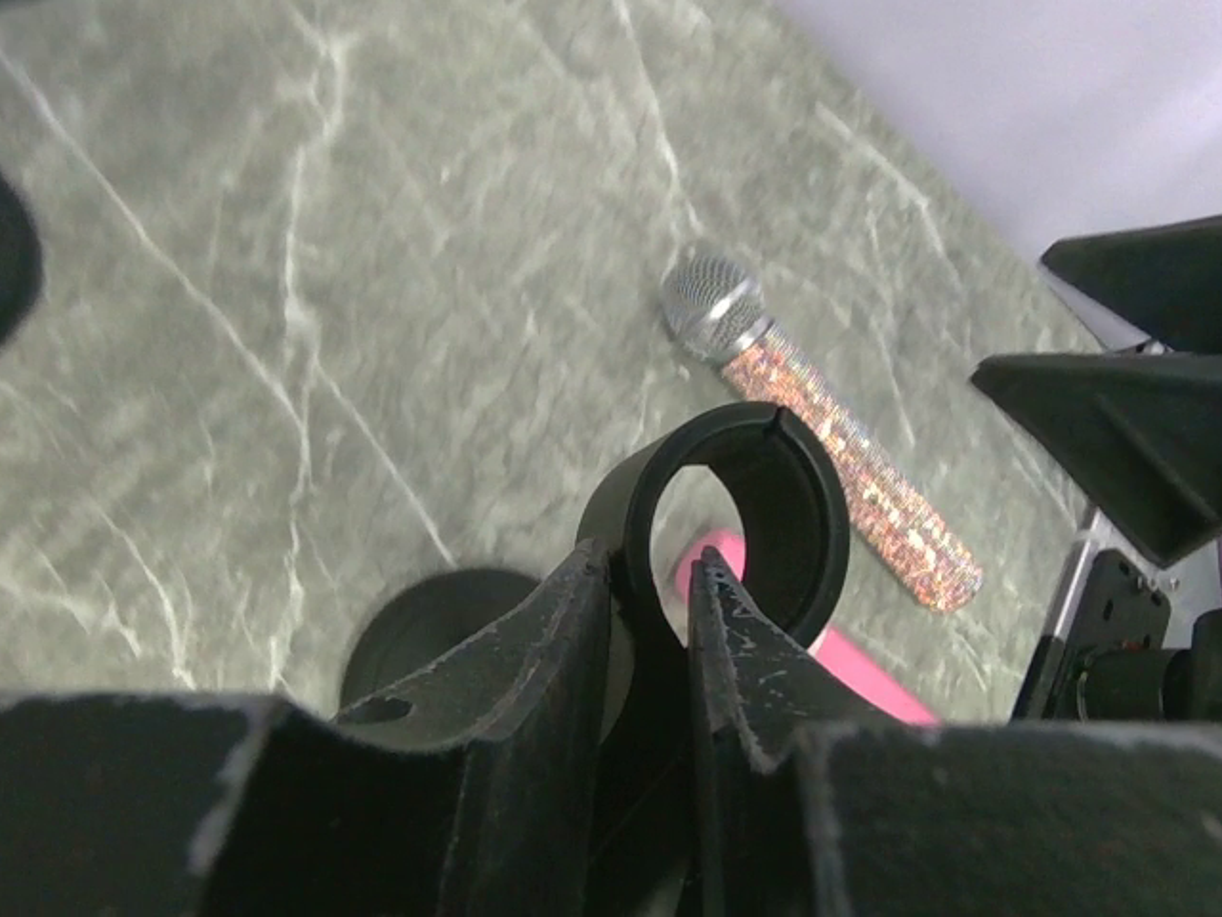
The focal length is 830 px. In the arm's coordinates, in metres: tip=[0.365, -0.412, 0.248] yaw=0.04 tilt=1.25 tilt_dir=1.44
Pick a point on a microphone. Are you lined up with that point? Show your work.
Microphone: at (722, 325)
Spot straight below the gripper: (423, 656)
Offset right in the picture: about 0.118 m
Offset up in the picture: about 0.161 m
Picture right, in the arm's axes = (cos(yaw), sin(yaw)) = (cos(0.04), sin(0.04)) = (0.999, 0.040)
Picture up, in the arm's axes = (-sin(yaw), cos(yaw)) = (-0.040, 0.999)
Move = offset right * picture right + offset up * picture up = 0.118 * (0.999, 0.040) + 0.161 * (-0.040, 0.999) = (0.111, 0.166) m
Target = tip + move = (0.365, -0.412) + (0.111, 0.166) = (0.476, -0.246) m
Distance to move = sqrt(0.111^2 + 0.166^2) = 0.200 m
Lined up (within 0.02 m)? 0.200 >= 0.02, so no
